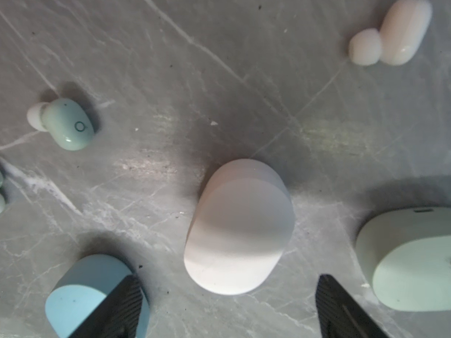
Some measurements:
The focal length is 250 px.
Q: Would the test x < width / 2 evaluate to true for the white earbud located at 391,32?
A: no
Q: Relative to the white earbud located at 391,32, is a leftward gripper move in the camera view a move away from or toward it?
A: away from
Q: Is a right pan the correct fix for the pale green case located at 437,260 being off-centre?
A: yes
